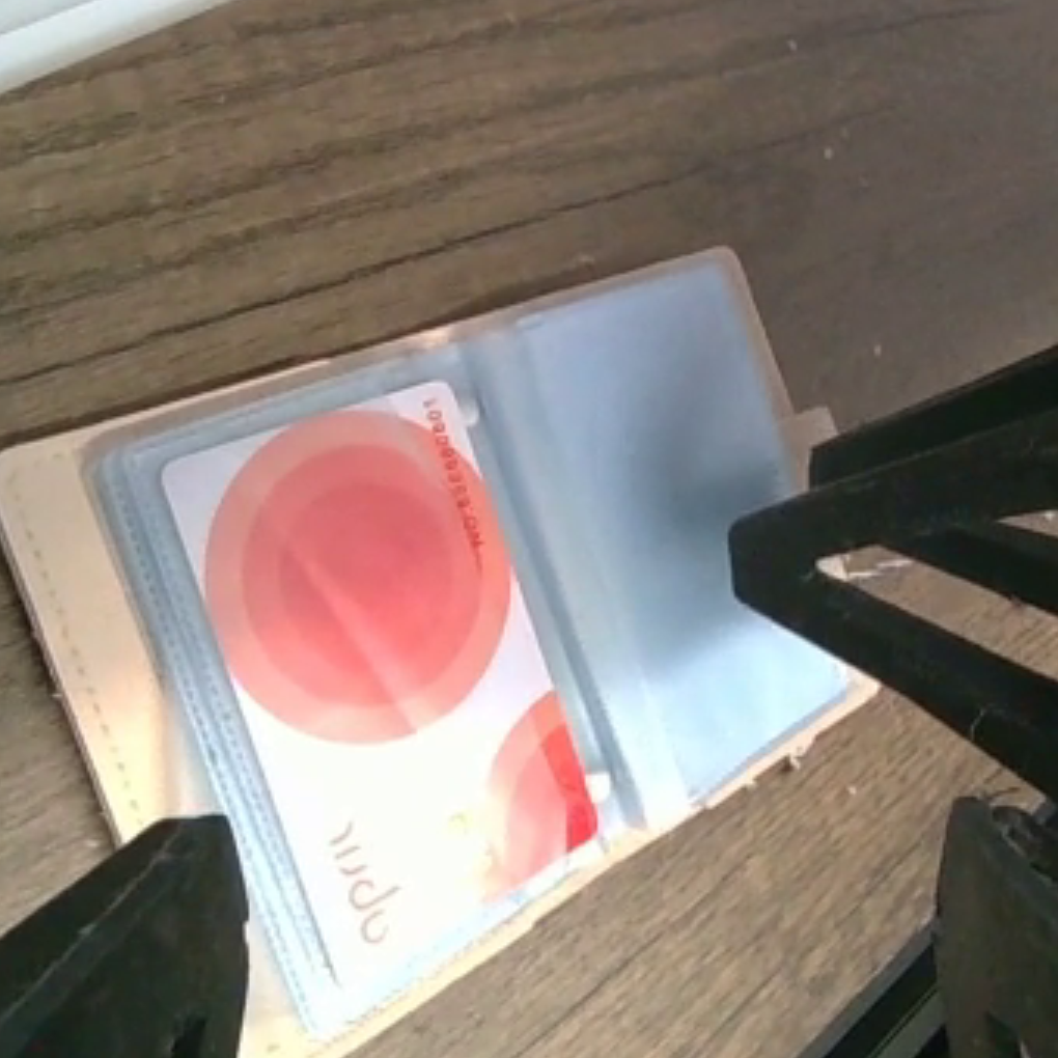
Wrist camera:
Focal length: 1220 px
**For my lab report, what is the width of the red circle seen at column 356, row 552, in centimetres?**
5 cm.

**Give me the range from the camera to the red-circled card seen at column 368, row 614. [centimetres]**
20 cm.

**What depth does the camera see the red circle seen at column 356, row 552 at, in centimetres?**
20 cm.

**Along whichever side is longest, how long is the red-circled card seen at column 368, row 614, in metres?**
0.09 m.

